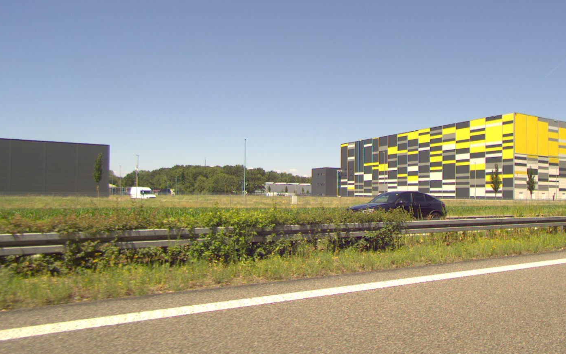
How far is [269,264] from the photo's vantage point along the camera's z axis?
6715mm

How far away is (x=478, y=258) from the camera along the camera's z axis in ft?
27.0

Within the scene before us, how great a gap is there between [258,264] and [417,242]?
5.17m

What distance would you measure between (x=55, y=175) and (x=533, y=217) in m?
74.4

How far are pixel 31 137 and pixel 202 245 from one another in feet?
242

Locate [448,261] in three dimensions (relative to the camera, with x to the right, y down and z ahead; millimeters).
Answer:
(3327, 1631, 7831)

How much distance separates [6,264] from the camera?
23.8 feet

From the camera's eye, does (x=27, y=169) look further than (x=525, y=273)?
Yes

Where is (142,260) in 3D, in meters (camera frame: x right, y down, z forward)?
(-2.44, 1.40, 7.22)

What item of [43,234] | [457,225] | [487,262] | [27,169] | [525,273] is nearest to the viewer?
[43,234]

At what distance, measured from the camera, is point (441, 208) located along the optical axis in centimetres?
1125

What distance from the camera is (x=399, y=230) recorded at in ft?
31.7

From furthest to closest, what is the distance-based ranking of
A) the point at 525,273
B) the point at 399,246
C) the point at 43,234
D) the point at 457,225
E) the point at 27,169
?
1. the point at 27,169
2. the point at 457,225
3. the point at 399,246
4. the point at 525,273
5. the point at 43,234

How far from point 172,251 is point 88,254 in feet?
4.28

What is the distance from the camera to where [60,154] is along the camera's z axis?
233 ft

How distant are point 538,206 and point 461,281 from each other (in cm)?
884

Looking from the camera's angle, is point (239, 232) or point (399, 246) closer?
point (239, 232)

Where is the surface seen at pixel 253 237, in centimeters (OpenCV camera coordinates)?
(-57, 115, 793)

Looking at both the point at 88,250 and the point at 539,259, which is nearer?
the point at 88,250

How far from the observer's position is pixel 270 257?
7.03 m

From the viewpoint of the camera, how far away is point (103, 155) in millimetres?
73868

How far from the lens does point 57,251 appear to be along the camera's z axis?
21.6 feet

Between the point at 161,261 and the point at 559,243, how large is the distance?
10170 mm
